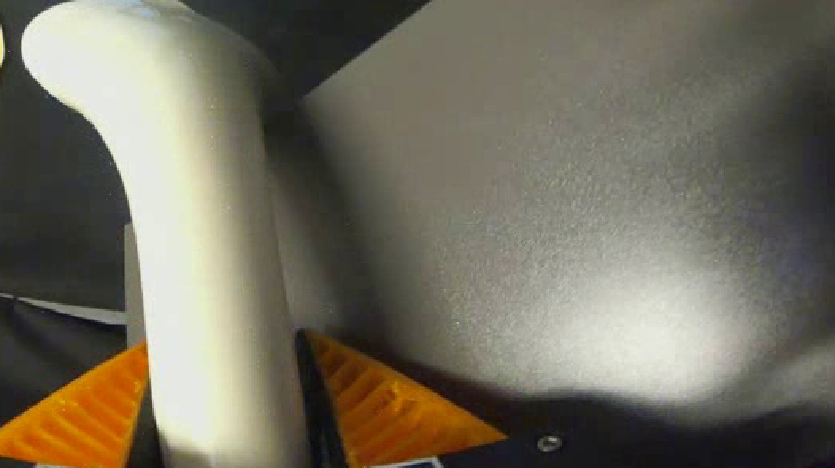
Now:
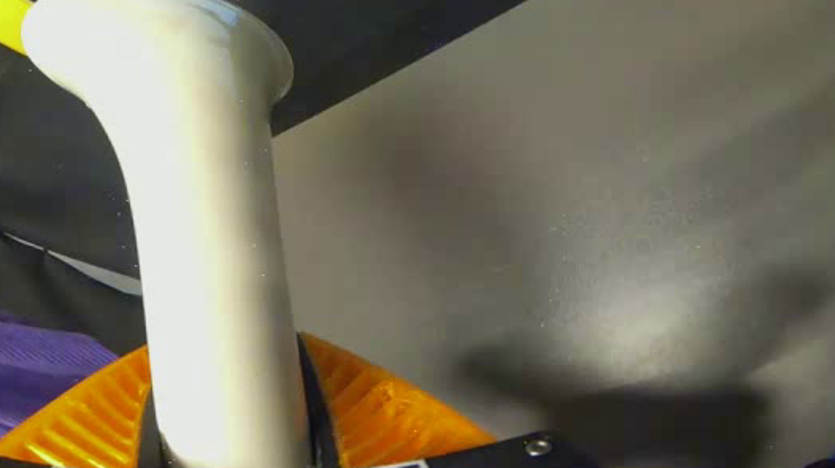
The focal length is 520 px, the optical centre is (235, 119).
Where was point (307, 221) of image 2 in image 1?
hidden
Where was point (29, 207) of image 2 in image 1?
out of view
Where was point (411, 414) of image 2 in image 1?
on the gripper
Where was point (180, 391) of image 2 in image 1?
on the gripper
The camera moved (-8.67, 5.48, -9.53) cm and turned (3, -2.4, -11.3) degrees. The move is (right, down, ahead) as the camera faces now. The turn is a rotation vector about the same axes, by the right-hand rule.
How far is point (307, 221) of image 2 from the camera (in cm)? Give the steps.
Match in image 1: hidden, so can't triangulate
Depth ≈ 31.0 cm
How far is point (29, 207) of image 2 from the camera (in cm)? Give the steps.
Match in image 1: out of view, so can't triangulate
Depth ≈ 98.6 cm
